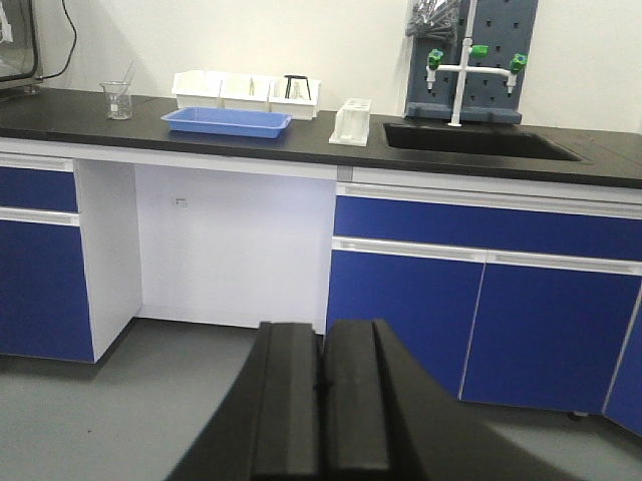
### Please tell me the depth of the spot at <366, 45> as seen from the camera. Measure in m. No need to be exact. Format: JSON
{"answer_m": 1.8}

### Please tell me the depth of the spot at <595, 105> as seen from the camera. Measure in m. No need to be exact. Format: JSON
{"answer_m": 1.8}

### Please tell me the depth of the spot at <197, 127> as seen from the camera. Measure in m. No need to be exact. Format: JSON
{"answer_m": 1.3}

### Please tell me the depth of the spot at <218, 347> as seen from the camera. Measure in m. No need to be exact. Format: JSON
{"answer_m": 1.7}

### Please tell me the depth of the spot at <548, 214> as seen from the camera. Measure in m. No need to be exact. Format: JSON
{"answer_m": 1.2}

